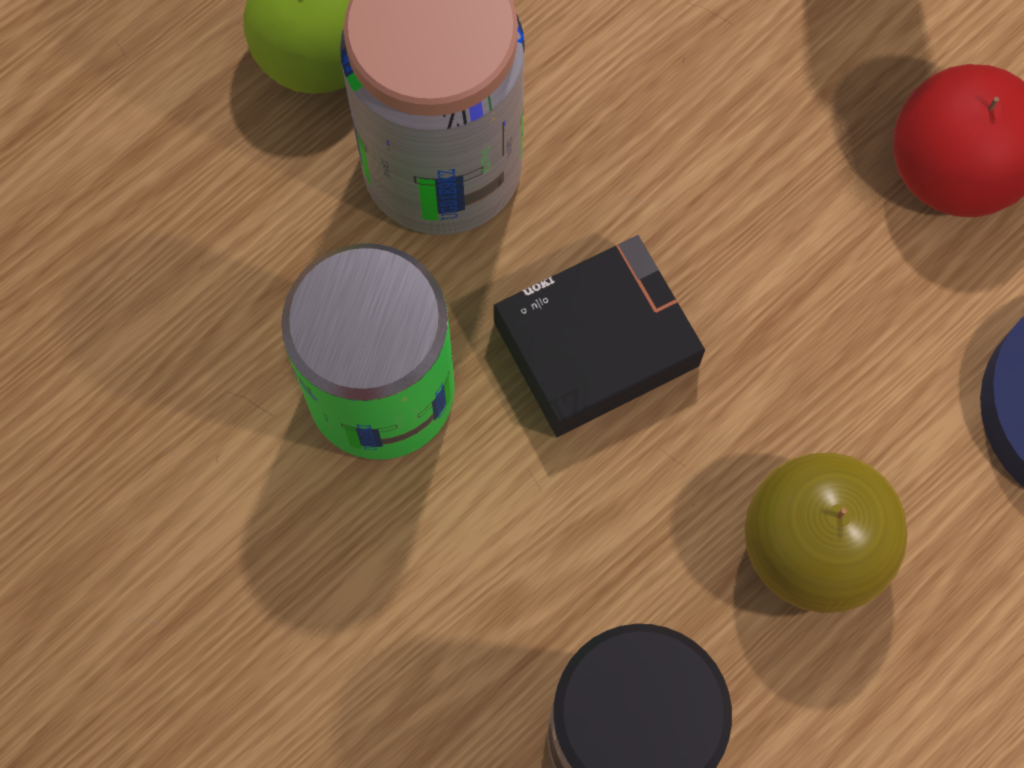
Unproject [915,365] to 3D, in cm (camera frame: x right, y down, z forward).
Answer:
(20.5, -0.9, 84.2)

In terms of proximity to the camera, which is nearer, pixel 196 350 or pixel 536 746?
pixel 536 746

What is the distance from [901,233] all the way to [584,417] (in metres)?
0.198

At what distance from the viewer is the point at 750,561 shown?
31.94 inches

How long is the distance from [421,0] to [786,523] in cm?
28.7

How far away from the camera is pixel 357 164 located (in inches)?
34.43

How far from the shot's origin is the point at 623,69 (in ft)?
2.927

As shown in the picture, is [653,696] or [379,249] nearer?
[653,696]

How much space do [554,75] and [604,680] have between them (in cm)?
35.5

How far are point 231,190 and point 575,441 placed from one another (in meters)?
0.225

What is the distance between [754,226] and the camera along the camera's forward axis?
0.865m

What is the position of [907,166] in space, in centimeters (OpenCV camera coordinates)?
(19.9, -10.9, 83.1)

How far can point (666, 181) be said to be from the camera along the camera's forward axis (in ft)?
2.862

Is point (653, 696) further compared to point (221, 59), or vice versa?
point (221, 59)

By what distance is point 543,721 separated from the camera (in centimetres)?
78.8

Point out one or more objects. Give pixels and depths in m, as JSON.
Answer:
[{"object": "box", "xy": [598, 335], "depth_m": 0.816}, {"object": "jar", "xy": [436, 107], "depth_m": 0.727}]

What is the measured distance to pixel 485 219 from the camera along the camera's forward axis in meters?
0.854

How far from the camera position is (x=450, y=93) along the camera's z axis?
724 mm
